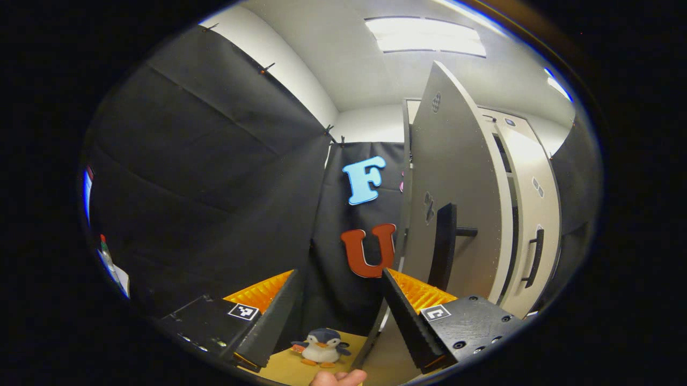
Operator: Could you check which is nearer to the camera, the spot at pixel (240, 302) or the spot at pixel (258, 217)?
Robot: spot at pixel (240, 302)
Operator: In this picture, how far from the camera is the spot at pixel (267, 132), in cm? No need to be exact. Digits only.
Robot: 67
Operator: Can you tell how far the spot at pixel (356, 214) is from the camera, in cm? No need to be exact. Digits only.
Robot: 117
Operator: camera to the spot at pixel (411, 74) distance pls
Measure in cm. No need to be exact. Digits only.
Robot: 143
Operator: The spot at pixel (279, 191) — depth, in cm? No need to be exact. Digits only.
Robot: 84
